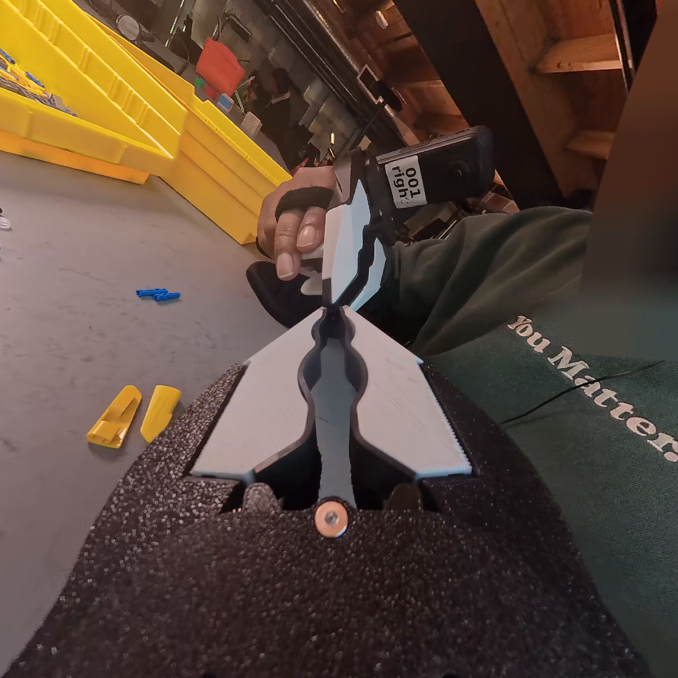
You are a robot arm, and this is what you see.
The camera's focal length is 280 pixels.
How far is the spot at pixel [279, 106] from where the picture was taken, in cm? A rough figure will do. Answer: around 294 cm
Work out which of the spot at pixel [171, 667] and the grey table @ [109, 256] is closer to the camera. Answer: the spot at pixel [171, 667]
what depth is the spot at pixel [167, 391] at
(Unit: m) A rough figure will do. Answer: around 0.17 m
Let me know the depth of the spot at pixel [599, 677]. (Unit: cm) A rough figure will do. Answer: around 4 cm
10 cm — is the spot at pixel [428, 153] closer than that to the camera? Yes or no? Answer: no
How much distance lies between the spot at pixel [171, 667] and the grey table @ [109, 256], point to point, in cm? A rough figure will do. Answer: around 28 cm
